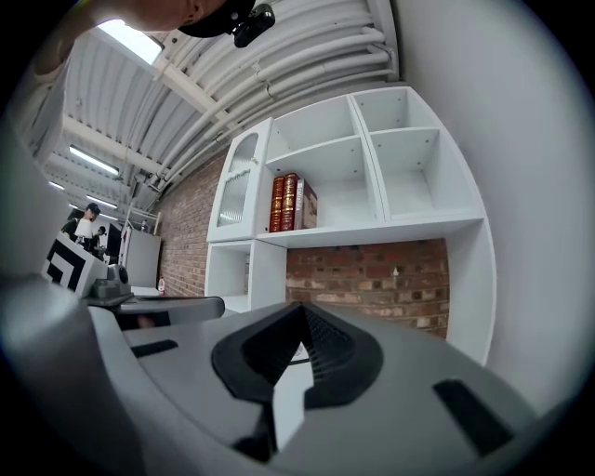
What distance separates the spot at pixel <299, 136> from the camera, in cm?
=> About 71.1 cm from the camera.
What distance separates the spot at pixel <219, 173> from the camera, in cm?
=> About 134.4 cm from the camera.
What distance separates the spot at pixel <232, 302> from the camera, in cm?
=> About 52.4 cm from the camera.
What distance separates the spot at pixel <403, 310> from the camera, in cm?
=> About 46.7 cm from the camera.
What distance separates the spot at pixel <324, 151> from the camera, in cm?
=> About 47.3 cm from the camera.
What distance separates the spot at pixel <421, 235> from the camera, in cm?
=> About 39.4 cm from the camera.
